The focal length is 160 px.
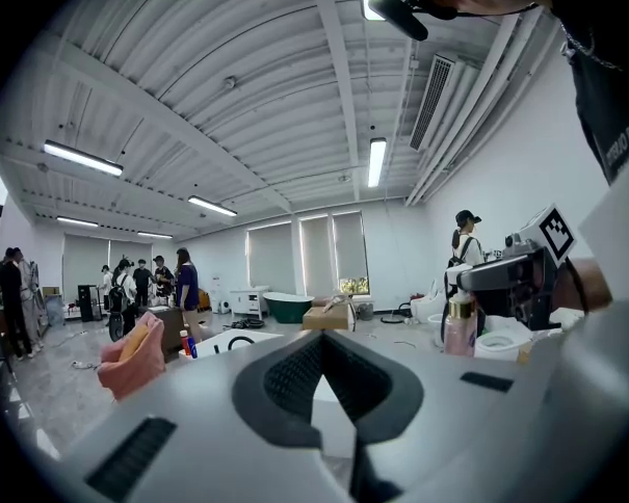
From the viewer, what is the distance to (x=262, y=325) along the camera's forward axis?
3196 mm

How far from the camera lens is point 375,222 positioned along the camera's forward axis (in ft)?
11.833

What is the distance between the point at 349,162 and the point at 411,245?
2352 mm

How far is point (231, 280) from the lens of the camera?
4.579 metres

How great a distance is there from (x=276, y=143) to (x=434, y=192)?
3.053 m

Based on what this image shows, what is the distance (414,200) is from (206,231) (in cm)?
620.5

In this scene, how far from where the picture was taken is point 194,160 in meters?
1.815

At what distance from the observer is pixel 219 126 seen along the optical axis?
4.516 ft

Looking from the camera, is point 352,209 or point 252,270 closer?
point 352,209

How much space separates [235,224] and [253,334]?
12.390ft

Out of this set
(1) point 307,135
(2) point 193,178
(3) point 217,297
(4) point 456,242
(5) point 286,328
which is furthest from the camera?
(3) point 217,297

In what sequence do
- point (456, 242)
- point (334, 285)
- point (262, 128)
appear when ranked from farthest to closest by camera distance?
1. point (334, 285)
2. point (262, 128)
3. point (456, 242)

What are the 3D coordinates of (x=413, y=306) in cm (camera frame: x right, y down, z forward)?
(188.7, 104.5, 257.9)

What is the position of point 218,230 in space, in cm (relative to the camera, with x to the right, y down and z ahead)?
(-313.6, -70.8, 467.9)

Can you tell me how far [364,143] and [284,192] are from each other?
197.8cm

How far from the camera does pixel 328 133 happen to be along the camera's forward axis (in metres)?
1.732

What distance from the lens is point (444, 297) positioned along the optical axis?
2.238 m

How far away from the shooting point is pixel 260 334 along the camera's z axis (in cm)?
157.2

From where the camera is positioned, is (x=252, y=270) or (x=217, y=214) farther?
(x=252, y=270)

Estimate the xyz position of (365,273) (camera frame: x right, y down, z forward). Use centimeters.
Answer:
(122.7, 53.9, 362.1)

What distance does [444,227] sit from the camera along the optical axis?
2.527m

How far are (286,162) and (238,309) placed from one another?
3.737 m

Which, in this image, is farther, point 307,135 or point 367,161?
point 367,161
